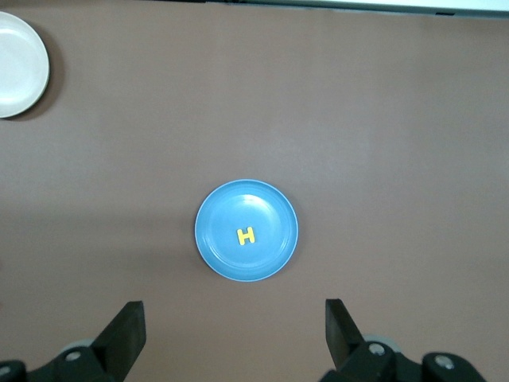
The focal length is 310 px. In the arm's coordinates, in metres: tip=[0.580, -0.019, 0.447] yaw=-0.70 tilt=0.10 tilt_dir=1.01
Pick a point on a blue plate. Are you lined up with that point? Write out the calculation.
Blue plate: at (246, 227)
Spot straight below the gripper: (251, 219)
Offset right in the image ≈ -0.009 m
Offset up in the image ≈ -0.016 m
Image right, in the arm's axes = (cos(yaw), sin(yaw)) = (cos(-0.70), sin(-0.70)) = (0.765, -0.644)
Image up, in the arm's axes = (-sin(yaw), cos(yaw)) = (0.644, 0.765)
Move = offset right · image right + offset up · image up = -0.009 · (0.765, -0.644) + (-0.016) · (0.644, 0.765) = (-0.017, -0.006) m
Target = tip + move = (0.580, -0.019) + (-0.017, -0.006) = (0.563, -0.025) m
Length of the move = √((-0.017)² + (-0.006)²) = 0.018 m
Lined up (within 0.02 m)? 0.018 < 0.02, so yes
